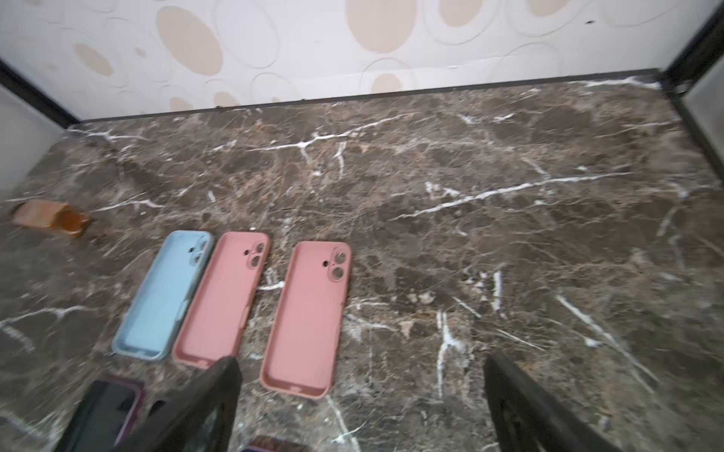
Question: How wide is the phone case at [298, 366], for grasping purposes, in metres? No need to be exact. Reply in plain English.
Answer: From the image, the width of the phone case at [298, 366] is estimated at 0.08 m.

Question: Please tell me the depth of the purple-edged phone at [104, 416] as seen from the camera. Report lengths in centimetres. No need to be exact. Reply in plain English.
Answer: The z-distance from the camera to the purple-edged phone at [104, 416] is 27 cm.

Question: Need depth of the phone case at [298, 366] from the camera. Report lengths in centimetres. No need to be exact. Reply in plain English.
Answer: From where the picture was taken, the phone case at [298, 366] is about 26 cm away.

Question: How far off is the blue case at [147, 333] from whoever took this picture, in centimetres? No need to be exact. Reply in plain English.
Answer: Seen from the camera, the blue case at [147, 333] lies at a depth of 30 cm.

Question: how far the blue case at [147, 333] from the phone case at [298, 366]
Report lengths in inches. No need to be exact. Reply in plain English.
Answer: Straight-line distance, the blue case at [147, 333] to the phone case at [298, 366]: 8 in.

